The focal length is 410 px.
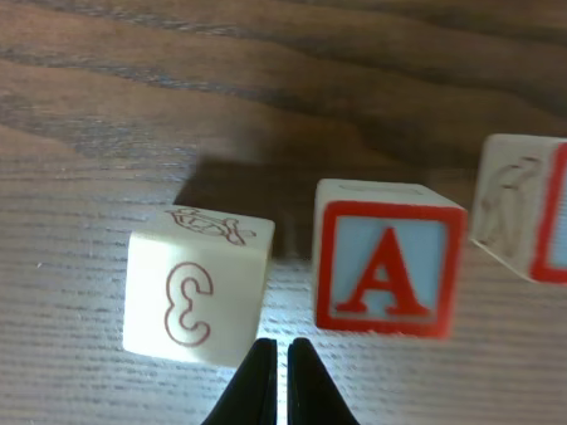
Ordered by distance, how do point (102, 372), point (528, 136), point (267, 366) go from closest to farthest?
point (267, 366) → point (528, 136) → point (102, 372)

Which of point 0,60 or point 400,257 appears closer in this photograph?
point 400,257

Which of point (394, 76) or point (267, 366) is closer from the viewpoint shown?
point (267, 366)

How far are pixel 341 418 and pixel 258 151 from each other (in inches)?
2.83

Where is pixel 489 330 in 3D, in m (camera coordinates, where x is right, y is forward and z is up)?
(0.061, 0.121, -0.035)

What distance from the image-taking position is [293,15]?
104 millimetres

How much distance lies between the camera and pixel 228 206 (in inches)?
4.56

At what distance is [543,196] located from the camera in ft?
0.269

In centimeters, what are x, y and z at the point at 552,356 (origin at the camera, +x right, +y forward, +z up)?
(8.1, 12.2, -4.3)

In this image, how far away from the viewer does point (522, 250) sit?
0.287 feet

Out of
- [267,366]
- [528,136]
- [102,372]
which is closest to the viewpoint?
[267,366]

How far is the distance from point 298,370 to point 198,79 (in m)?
0.077

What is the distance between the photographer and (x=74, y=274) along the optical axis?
0.401ft

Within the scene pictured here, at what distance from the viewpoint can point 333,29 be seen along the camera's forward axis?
104 mm

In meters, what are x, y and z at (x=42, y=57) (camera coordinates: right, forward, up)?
(-0.065, 0.109, 0.042)

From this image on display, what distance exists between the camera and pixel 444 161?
11.1cm

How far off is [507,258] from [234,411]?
7.0cm

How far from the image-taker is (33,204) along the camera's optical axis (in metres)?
0.118

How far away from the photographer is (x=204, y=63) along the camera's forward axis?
10.7cm

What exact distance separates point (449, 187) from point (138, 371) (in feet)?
0.358

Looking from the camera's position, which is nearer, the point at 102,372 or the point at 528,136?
the point at 528,136

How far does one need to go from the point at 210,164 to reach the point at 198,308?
0.042 meters

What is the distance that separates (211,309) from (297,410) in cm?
3.2
